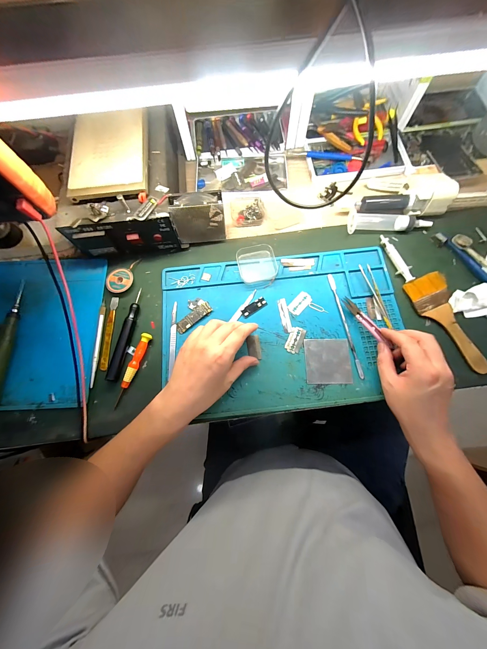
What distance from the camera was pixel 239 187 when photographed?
1.527ft

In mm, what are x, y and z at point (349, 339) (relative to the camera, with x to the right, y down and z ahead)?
(164, 23, 369)

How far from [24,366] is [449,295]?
67.8cm

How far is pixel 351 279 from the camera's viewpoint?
1.309 ft

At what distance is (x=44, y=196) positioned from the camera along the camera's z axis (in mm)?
271

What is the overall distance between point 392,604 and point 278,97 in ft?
2.133

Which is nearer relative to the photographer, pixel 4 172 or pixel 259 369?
pixel 4 172

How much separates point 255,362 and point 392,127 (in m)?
0.529

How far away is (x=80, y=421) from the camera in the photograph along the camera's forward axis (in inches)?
13.43

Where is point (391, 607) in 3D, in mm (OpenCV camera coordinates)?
(115, 219, 185)

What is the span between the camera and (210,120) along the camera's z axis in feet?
1.661

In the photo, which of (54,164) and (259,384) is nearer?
(259,384)

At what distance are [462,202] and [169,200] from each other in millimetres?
495

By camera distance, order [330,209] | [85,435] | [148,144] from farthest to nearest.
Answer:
[330,209] > [148,144] > [85,435]

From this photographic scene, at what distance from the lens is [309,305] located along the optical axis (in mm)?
389

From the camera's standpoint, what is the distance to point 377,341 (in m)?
0.362

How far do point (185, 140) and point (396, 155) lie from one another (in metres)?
0.409

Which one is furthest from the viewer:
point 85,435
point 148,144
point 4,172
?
point 148,144

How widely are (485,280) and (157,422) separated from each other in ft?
1.750

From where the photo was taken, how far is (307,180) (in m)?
0.464

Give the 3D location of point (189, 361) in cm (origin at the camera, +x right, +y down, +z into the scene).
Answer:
(-6.9, 4.6, 30.3)

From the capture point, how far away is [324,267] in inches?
15.98

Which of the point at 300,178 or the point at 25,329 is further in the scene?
the point at 300,178
